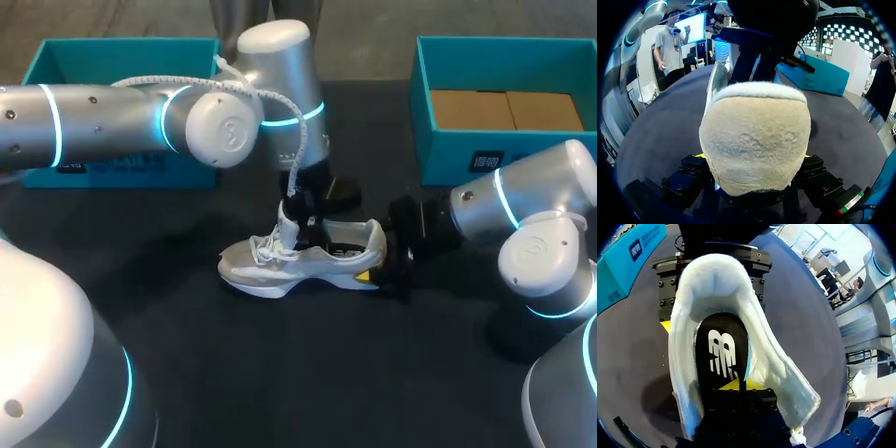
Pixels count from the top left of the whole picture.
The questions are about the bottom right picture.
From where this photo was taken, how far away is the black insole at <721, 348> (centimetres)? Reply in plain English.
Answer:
Along the camera's viewing axis, the black insole at <721, 348> is 9.8cm out.
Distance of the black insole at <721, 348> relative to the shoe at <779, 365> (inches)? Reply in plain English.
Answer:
In the real scene, the shoe at <779, 365> and the black insole at <721, 348> are separated by 2.1in, point to point.
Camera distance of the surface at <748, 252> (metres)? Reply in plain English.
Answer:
The camera sees the surface at <748, 252> at a depth of 0.084m.
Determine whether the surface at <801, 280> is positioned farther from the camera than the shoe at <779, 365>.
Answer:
Yep.
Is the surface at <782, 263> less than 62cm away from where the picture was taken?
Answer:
Yep.
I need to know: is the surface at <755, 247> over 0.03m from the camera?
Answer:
Yep.
